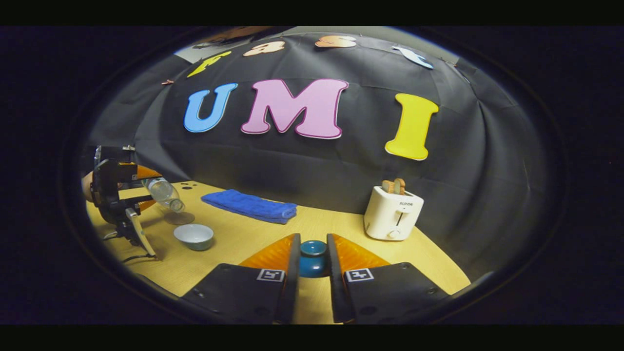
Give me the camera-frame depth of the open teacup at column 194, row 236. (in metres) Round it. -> 0.23 m.
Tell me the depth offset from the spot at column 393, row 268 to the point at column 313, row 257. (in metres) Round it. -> 0.05 m.
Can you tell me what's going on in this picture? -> A fisheye view shows a gripper with orange fingers at a wooden table holding a toaster, a folded blue cloth, a small pale bowl and a clear bottle, with big colourful letters on a black cloth behind.
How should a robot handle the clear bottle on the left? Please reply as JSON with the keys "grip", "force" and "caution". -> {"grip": "around the middle of the body", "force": "gentle", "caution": "avoid squeezing it hard or letting it slip"}
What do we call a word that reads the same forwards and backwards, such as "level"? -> A word that reads the same in both directions is called a palindrome.
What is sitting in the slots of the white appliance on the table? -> Slices of bread
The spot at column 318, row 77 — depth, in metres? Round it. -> 0.50 m.
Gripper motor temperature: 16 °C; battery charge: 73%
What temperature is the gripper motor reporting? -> The gripper motor is reporting 16 °C.
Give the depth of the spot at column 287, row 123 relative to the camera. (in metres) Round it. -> 0.52 m.
